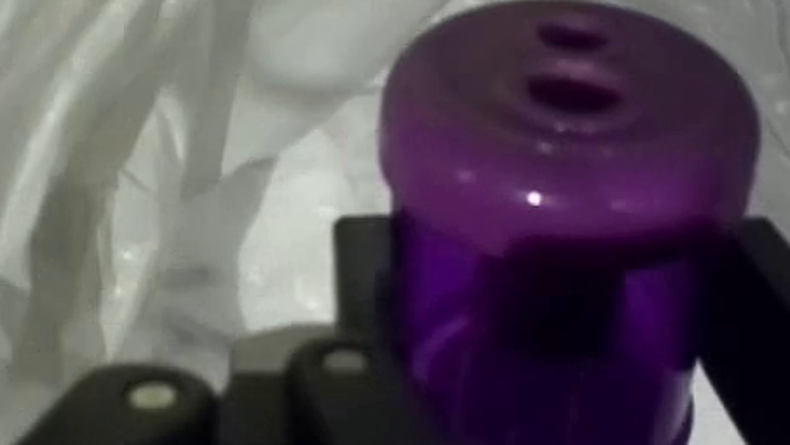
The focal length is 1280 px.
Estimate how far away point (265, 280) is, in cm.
29.4
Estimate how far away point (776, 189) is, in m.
0.251
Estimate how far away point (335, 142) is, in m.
0.269
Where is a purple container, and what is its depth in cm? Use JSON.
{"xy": [565, 255], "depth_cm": 14.2}
